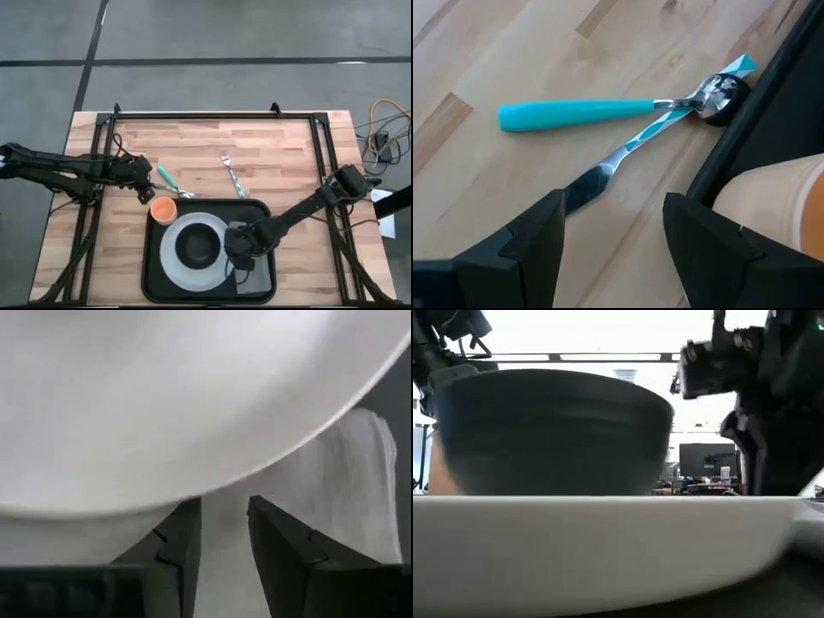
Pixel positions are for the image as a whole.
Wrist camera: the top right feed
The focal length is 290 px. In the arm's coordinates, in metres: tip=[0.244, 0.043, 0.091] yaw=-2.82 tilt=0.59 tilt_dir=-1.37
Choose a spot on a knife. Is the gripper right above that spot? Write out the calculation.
Knife: pixel (604, 171)
Where the gripper would land: (592, 210)
Gap right in the image ≈ 0.008 m
Gap up in the image ≈ 0.028 m
Image right, in the arm's axes = (cos(yaw), sin(yaw)) = (cos(-2.82), sin(-2.82)) = (-0.949, -0.316)
Image up, in the arm's axes = (-sin(yaw), cos(yaw)) = (0.316, -0.949)
Move = gap right * image right + gap up * image up = 0.008 * (-0.949, -0.316) + 0.028 * (0.316, -0.949) = (0.001, -0.029) m
Target = tip + move = (0.244, 0.043) + (0.001, -0.029) = (0.245, 0.014) m
Length of the move = sqrt(0.001^2 + (-0.029)^2) = 0.029 m
Lined up (within 0.02 m)? 0.029 >= 0.02, so no
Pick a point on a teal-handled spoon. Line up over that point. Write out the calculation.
Teal-handled spoon: pixel (578, 114)
Where the gripper would land: (592, 210)
Gap right in the image ≈ -0.011 m
Gap up in the image ≈ 0.067 m
Image right, in the arm's axes = (cos(yaw), sin(yaw)) = (cos(-2.82), sin(-2.82)) = (-0.949, -0.316)
Image up, in the arm's axes = (-sin(yaw), cos(yaw)) = (0.316, -0.949)
Move = gap right * image right + gap up * image up = -0.011 * (-0.949, -0.316) + 0.067 * (0.316, -0.949) = (0.032, -0.060) m
Target = tip + move = (0.244, 0.043) + (0.032, -0.060) = (0.276, -0.017) m
Length of the move = sqrt(0.032^2 + (-0.060)^2) = 0.068 m
Already lined up (within 0.02 m)? 0.068 >= 0.02, so no
